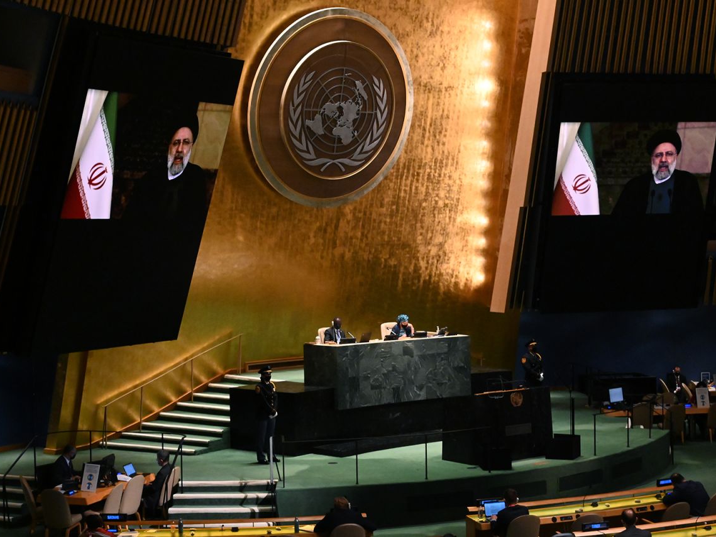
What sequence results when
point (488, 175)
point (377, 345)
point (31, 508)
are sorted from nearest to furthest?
point (31, 508) < point (377, 345) < point (488, 175)

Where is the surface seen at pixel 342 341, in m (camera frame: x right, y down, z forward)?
(-0.22, 1.08, 16.89)

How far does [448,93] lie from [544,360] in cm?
625

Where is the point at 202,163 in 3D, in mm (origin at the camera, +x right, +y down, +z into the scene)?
(-2176, -1461, 15988)

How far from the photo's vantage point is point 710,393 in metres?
20.5

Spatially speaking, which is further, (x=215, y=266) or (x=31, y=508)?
(x=215, y=266)

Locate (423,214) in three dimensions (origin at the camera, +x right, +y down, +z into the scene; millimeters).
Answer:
(1182, -983, 20682)

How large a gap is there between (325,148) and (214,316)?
337cm

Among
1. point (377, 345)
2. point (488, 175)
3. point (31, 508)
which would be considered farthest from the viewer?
point (488, 175)

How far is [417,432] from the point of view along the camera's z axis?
17355 millimetres

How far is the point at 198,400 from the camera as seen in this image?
60.2ft

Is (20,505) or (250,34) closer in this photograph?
(20,505)

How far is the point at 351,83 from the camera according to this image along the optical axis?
19.1m

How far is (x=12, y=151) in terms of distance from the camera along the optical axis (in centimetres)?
1398

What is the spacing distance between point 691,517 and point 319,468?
5.13m

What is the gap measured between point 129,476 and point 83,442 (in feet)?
10.9

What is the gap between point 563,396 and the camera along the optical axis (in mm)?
22651

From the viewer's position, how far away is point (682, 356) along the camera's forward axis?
2432cm

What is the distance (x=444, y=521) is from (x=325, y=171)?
7012mm

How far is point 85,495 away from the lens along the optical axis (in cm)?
1334

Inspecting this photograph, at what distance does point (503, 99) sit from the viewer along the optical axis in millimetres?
20658

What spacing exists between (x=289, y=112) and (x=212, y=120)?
9.38 feet

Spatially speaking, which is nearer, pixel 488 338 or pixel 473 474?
pixel 473 474
